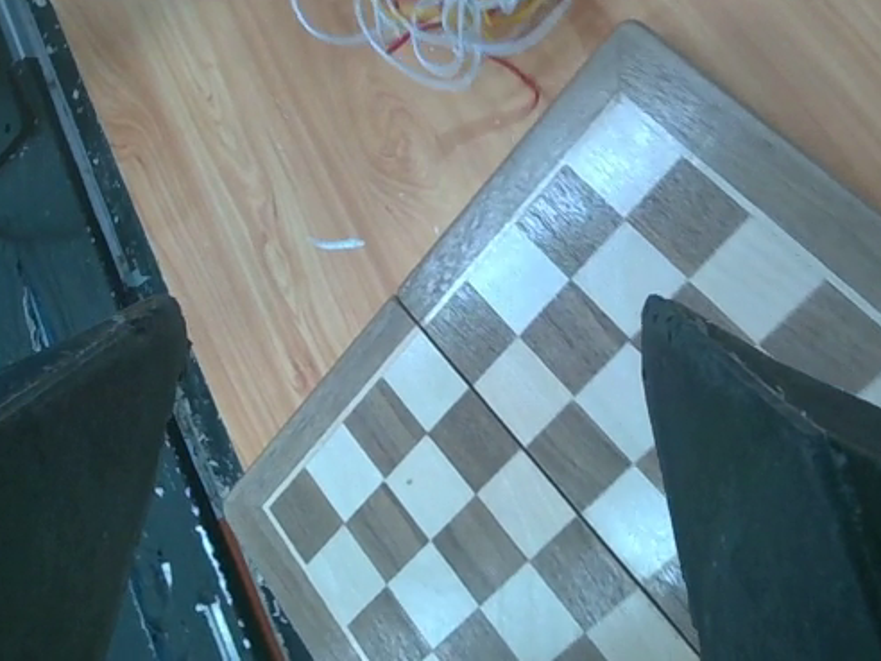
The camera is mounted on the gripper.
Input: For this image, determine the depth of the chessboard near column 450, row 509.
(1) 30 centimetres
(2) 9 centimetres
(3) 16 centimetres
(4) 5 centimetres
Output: (1) 30 centimetres
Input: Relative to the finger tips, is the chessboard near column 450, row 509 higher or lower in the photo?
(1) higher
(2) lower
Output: (2) lower
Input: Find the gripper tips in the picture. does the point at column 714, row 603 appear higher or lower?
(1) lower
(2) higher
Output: (1) lower
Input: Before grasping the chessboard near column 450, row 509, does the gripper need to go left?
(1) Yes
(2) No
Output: (2) No
